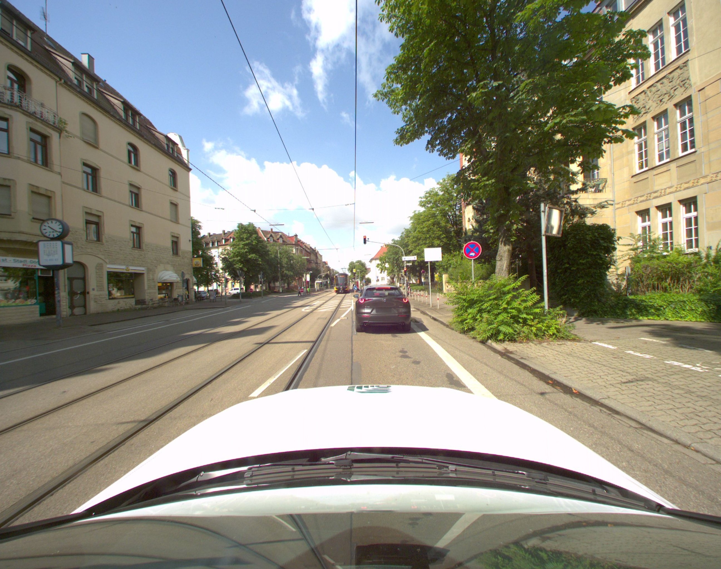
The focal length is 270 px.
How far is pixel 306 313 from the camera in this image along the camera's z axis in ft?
49.4

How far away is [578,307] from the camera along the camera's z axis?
9309 mm

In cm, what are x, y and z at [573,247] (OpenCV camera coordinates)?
(683, -115, 887)

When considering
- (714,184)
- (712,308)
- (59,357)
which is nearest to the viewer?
(59,357)

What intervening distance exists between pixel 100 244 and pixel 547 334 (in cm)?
2740

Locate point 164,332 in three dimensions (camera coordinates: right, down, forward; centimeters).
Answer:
(-803, 195, 1078)

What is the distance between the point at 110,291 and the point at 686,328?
98.9 ft

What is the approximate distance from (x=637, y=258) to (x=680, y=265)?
54.9 inches

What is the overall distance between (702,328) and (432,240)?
31566 millimetres

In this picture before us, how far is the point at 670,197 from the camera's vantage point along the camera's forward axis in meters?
11.6

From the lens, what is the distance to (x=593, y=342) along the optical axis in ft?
19.6

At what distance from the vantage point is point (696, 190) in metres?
10.8

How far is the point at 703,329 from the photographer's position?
254 inches

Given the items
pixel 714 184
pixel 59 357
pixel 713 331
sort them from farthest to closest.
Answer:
pixel 714 184, pixel 59 357, pixel 713 331

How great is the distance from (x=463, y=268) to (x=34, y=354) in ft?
68.2

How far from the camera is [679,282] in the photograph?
10715 millimetres

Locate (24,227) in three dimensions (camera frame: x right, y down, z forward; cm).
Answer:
(-1779, -285, 1409)

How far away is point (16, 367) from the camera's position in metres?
6.08

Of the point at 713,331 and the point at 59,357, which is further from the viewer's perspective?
the point at 59,357

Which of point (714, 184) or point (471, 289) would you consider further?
point (714, 184)

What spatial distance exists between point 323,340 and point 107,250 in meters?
22.5

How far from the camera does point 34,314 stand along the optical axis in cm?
1522

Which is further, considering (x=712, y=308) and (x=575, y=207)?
(x=575, y=207)
